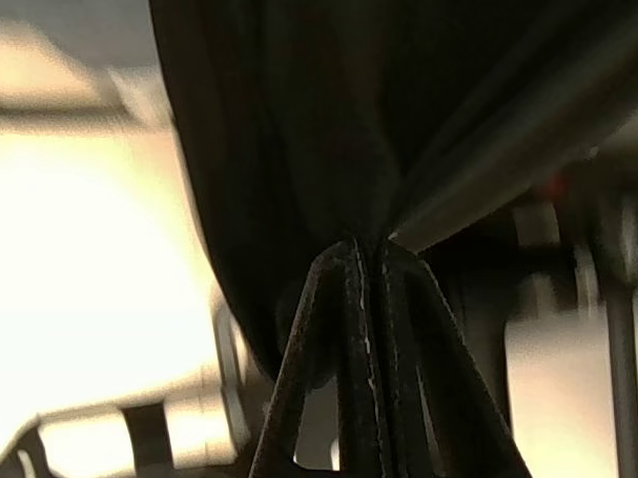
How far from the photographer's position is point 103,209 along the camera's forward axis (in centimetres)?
76.8

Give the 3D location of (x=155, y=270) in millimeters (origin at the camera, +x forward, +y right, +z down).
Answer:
(785, -189, 37)

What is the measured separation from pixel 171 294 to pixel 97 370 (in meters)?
0.125

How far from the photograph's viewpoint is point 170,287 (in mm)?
789

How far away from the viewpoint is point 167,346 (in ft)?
2.617

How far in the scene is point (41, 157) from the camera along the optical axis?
750 millimetres

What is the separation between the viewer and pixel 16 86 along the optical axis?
73.6 centimetres

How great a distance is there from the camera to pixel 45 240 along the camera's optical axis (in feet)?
2.501

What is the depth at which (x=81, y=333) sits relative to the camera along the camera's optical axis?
2.559 ft

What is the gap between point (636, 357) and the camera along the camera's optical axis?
11.90 inches

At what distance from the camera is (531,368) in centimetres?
29.3

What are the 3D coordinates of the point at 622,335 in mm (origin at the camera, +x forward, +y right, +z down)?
(301, 134, 43)

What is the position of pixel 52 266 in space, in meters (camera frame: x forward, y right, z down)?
(0.767, -0.302, 0.031)
